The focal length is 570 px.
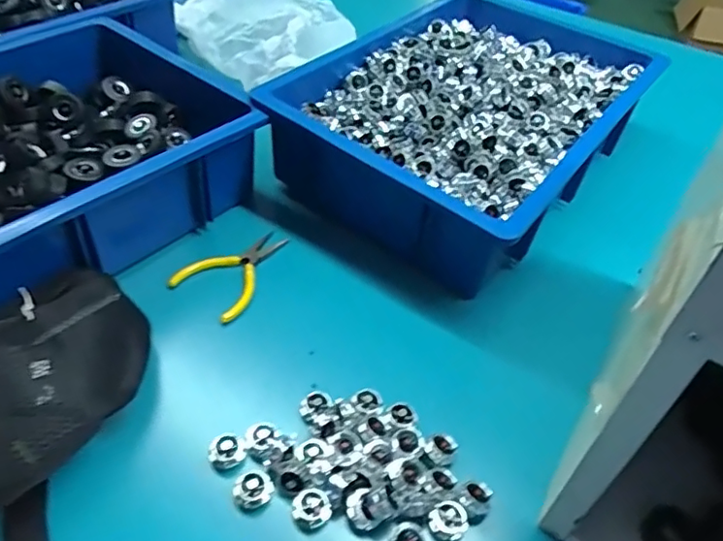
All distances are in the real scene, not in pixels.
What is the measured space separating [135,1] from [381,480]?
65.9 centimetres

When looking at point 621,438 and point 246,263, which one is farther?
point 246,263

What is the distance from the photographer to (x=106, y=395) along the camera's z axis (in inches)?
16.71

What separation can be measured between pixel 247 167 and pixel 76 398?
30.2cm

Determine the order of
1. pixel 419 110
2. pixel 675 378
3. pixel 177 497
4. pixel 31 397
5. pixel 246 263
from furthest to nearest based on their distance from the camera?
1. pixel 419 110
2. pixel 246 263
3. pixel 177 497
4. pixel 31 397
5. pixel 675 378

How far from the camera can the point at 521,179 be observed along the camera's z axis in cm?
58.1

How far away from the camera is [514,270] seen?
60.7 cm

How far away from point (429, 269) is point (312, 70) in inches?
10.28

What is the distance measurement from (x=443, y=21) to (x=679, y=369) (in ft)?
2.088

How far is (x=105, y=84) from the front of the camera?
2.189 feet

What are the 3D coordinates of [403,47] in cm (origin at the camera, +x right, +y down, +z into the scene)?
(5.2, -27.9, 71.1)

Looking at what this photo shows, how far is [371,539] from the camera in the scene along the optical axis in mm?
420

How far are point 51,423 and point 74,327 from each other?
7.9 cm

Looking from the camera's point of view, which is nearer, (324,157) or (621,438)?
(621,438)

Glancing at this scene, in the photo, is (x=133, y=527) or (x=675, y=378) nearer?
(x=675, y=378)

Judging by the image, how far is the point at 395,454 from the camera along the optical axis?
440mm

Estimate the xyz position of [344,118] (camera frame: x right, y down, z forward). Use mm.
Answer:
(-20, -174, 651)

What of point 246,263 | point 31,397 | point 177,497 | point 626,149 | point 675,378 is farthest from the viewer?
point 626,149

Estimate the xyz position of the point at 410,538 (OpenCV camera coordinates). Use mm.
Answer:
(33, 181, 396)

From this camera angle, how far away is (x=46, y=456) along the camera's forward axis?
37.9 centimetres

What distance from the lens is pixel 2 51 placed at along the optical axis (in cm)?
61.8

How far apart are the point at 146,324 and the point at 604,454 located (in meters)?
0.360

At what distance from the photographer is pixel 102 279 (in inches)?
18.50
